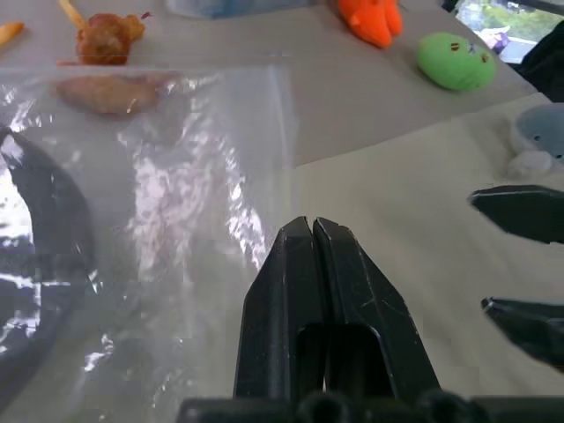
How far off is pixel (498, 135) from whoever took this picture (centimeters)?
38.5 centimetres
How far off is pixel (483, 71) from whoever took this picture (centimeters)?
39.9 centimetres
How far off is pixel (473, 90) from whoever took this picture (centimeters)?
42.7 centimetres
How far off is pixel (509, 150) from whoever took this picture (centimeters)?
37.6 centimetres
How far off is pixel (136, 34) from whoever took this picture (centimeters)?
28.6 centimetres
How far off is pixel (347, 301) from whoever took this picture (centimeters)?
6.3 centimetres
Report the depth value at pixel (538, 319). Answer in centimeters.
12.2 centimetres
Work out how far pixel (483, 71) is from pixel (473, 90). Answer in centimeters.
3.1 centimetres
